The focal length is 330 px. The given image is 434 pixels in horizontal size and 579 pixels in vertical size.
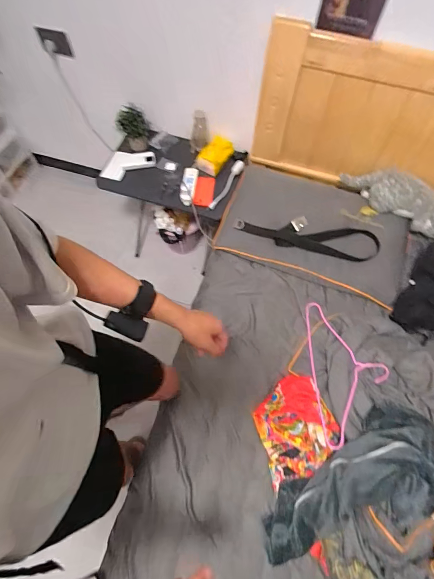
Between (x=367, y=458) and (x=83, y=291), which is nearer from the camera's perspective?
(x=83, y=291)

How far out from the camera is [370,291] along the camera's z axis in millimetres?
1154

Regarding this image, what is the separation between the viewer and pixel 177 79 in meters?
1.526

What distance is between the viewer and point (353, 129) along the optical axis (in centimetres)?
121.1

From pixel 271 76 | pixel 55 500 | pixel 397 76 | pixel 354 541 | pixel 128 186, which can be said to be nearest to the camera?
pixel 55 500

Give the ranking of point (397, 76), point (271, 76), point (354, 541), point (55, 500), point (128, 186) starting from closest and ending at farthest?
point (55, 500) < point (354, 541) < point (397, 76) < point (271, 76) < point (128, 186)

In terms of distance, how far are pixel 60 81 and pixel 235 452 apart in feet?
5.641

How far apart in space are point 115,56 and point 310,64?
88.1 centimetres

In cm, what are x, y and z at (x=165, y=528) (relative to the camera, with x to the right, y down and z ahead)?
(-13.6, 63.6, 92.3)

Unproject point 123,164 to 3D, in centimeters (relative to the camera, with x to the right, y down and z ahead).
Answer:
(-41.4, -56.2, 147.5)

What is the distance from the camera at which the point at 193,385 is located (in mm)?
1071

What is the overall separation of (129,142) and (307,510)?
4.906ft

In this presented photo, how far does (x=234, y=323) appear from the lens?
112.9 cm

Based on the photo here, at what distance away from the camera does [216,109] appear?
1644mm

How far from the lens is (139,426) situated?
6.201 ft

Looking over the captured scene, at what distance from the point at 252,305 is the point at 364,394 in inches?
17.26

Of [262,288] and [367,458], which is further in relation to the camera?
[262,288]

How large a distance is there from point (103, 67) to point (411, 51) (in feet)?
4.062

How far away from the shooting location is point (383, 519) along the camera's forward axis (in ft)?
2.600

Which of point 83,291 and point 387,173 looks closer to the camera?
point 83,291

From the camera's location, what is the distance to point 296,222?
1213mm

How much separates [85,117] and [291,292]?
1.377 metres

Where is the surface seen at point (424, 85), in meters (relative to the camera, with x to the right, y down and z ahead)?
(0.636, -0.624, 0.969)
